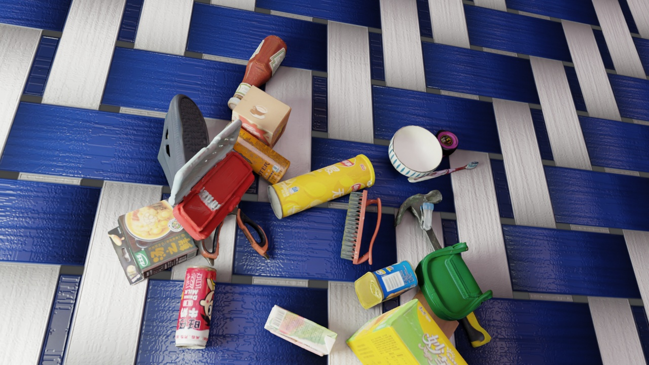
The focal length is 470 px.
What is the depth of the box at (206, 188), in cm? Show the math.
Opposite edges: (241, 127), (168, 200)
Actual size parallel to the image plane ≈ 18.0 cm
Size in the image = √((241 - 168)² + (200 - 127)²) = 103 px
Depth = focal length × actual size / size in the image = 470 × 18.0 / 103 = 82.1 cm
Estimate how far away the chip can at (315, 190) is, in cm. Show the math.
Opposite edges: (270, 203), (373, 166)
Actual size parallel to the image plane ≈ 22.0 cm
Size in the image = √((373 - 270)² + (203 - 166)²) = 109 px
Depth = focal length × actual size / size in the image = 470 × 22.0 / 109 = 94.9 cm
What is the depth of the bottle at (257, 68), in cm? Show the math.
Opposite edges: (280, 37), (231, 110)
Actual size parallel to the image plane ≈ 19.3 cm
Size in the image = √((280 - 231)² + (110 - 37)²) = 88 px
Depth = focal length × actual size / size in the image = 470 × 19.3 / 88 = 103.1 cm
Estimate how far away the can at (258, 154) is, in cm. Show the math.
Opposite edges: (236, 140), (284, 175)
Actual size parallel to the image plane ≈ 11.7 cm
Size in the image = √((284 - 236)² + (175 - 140)²) = 59 px
Depth = focal length × actual size / size in the image = 470 × 11.7 / 59 = 93.2 cm
